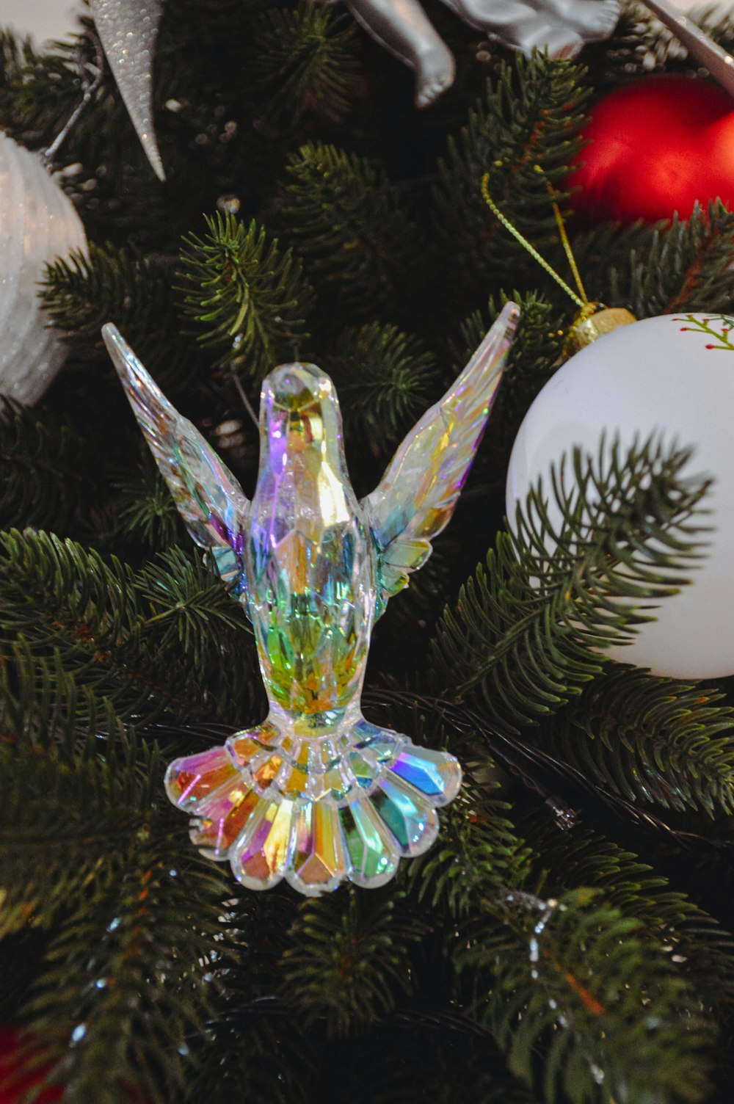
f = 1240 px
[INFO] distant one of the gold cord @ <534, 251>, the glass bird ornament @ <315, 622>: the gold cord
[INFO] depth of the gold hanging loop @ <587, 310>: 29 cm
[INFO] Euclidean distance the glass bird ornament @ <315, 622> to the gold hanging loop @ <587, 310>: 11 cm
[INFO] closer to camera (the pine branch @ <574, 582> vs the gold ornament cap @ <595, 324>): the pine branch
